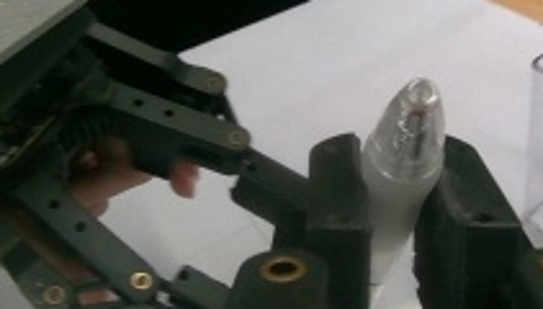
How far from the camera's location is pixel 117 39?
0.646 feet

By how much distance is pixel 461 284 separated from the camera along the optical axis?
0.075 m

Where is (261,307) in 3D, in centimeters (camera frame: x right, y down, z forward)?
(-0.1, 1.7, 6.3)

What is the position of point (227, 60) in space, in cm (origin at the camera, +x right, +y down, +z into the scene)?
(-3.7, -8.4, 50.7)

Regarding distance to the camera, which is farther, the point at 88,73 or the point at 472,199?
the point at 88,73

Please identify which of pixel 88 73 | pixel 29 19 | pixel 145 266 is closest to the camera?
pixel 29 19

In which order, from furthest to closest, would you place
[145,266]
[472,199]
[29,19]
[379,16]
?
[379,16]
[145,266]
[29,19]
[472,199]

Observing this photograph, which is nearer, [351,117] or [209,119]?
[209,119]

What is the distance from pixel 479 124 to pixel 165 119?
0.252 metres

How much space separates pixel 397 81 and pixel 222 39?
190 millimetres

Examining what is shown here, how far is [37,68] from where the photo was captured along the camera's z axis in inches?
6.91

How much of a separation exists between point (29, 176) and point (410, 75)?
0.322m

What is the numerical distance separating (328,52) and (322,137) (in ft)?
0.384

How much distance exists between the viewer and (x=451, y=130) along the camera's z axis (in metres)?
0.371

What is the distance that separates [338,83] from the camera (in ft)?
1.453

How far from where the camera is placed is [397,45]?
470 millimetres

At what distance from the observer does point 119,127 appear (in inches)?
7.53

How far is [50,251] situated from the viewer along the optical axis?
169 mm

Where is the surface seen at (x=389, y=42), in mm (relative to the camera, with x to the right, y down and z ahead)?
(103, -97, 475)

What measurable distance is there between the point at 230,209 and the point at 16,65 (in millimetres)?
203

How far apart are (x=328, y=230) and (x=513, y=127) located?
32.2 cm

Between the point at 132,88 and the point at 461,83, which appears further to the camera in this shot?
the point at 461,83

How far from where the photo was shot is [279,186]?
181 millimetres
